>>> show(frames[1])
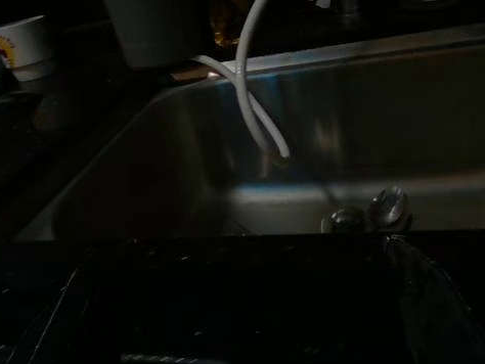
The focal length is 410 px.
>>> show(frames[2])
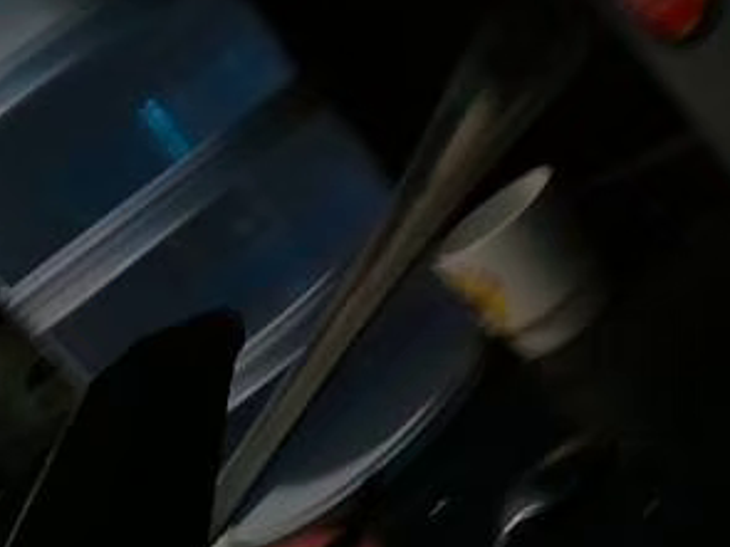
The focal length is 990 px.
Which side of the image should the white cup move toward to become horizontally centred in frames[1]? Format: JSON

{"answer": "right"}

